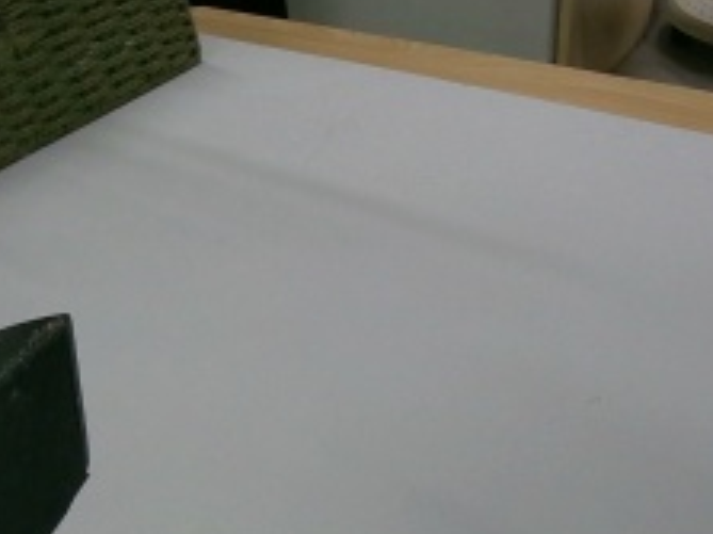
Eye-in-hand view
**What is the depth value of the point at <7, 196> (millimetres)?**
446

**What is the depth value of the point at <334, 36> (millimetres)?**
623

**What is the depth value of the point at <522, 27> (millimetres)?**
1537

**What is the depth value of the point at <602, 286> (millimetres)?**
319

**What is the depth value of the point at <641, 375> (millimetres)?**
277

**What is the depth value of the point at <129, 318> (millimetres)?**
339

